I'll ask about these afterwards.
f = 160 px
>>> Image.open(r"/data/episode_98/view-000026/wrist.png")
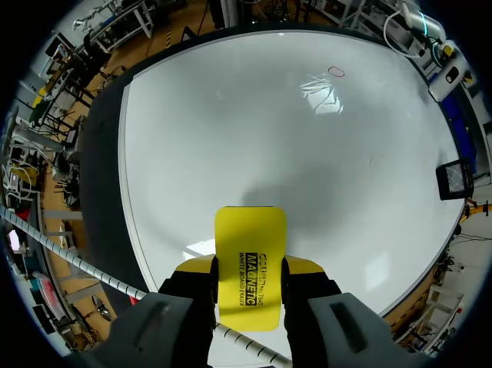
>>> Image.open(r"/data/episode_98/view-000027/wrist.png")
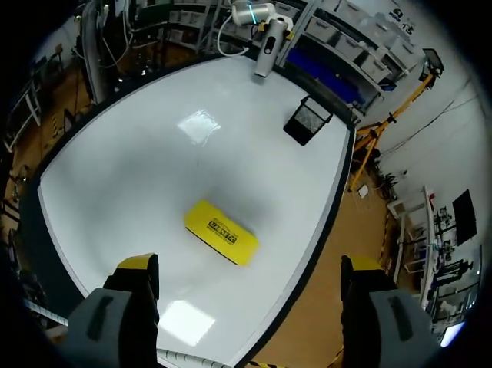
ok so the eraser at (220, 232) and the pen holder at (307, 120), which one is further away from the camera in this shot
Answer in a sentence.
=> The farther one is the pen holder.
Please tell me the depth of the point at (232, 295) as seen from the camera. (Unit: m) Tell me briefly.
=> About 0.209 m.
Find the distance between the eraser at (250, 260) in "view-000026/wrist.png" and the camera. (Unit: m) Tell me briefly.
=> About 0.095 m from the camera.
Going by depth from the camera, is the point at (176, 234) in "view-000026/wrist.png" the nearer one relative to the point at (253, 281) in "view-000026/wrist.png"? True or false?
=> false
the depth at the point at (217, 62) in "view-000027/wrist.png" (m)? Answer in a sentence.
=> Its depth is about 0.463 m.
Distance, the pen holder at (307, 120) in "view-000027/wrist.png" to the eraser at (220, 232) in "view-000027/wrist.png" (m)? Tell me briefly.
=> approx 0.320 m
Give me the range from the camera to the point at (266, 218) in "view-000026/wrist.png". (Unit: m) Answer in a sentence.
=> It's roughly 0.100 m from the lens.
